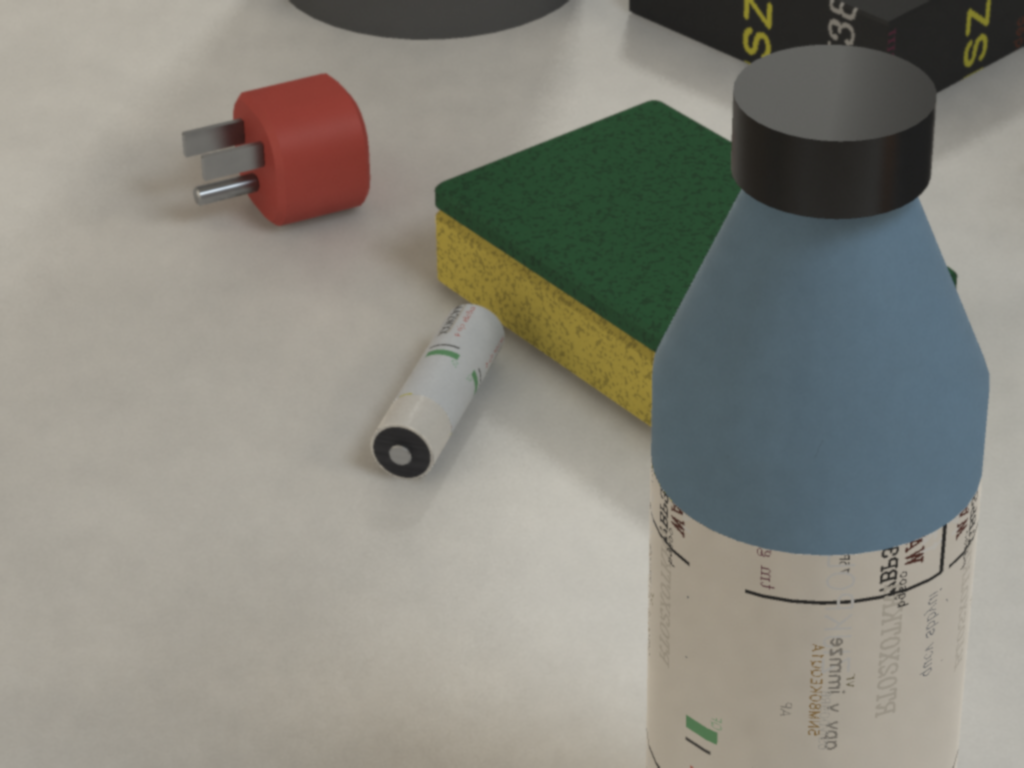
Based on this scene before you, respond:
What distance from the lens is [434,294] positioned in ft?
2.338

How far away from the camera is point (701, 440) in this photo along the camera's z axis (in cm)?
46.4

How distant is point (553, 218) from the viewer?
2.259ft

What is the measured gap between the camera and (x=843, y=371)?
45.4 cm

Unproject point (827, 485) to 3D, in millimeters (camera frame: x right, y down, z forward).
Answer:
(47, 15, 458)

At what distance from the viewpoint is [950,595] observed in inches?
18.97

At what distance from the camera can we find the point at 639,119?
726mm

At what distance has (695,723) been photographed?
0.495m

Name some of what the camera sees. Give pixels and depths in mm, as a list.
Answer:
- charger (287,151): 721 mm
- battery (437,392): 654 mm

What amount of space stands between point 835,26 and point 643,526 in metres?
0.193

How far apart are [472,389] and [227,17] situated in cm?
20.7

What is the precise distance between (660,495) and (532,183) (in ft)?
0.754

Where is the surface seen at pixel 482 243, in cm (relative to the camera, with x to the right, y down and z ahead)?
(-0.7, -3.2, 69.4)

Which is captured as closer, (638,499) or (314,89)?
(638,499)

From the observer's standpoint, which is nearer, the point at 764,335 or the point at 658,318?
the point at 764,335

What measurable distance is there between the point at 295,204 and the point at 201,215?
2.9 centimetres

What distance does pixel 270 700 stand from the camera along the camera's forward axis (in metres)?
0.590

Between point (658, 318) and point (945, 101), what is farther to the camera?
point (945, 101)
